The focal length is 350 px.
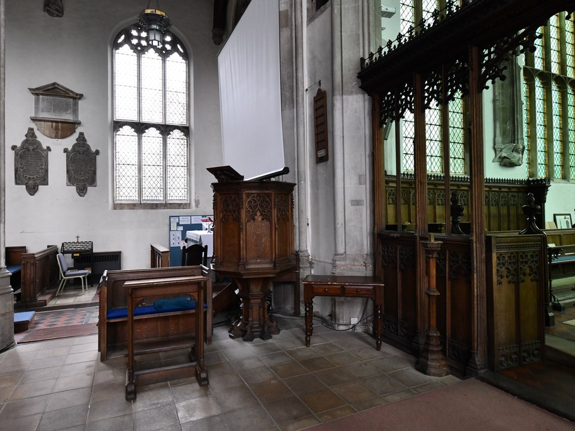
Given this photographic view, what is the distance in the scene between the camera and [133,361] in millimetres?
2733

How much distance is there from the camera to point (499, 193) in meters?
6.49

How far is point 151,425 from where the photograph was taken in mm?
2234

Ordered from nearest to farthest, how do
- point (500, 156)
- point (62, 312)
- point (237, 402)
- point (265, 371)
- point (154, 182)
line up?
point (237, 402), point (265, 371), point (62, 312), point (500, 156), point (154, 182)

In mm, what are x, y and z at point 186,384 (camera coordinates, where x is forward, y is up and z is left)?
(2804, -1354, 809)

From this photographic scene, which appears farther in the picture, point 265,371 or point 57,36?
point 57,36

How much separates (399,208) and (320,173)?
1.25 metres

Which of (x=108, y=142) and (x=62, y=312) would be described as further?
(x=108, y=142)

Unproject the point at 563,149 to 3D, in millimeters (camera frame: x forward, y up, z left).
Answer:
(8642, 1599, -6664)

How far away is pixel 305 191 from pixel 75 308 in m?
4.22

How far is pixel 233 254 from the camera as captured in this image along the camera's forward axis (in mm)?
3973

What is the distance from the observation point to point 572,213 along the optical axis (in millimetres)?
8368

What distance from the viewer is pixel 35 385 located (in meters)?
2.81

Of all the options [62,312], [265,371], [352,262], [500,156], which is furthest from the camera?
[500,156]

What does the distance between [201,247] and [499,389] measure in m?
4.41

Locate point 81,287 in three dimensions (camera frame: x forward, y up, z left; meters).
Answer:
(7.36, -1.52, 4.36)

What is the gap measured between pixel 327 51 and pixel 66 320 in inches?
201

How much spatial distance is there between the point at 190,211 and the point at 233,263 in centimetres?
557

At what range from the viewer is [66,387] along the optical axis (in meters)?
2.76

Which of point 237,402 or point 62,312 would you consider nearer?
point 237,402

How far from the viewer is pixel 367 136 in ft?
13.8

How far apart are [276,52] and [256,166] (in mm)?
1499

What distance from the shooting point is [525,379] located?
9.06 feet
